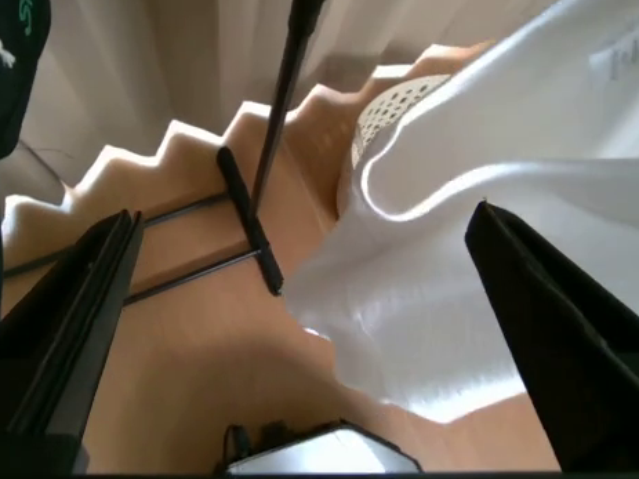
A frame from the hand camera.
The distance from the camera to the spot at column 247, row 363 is 103.5 cm.
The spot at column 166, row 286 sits 103.9 cm from the camera.
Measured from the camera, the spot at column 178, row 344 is 101.6 cm away.
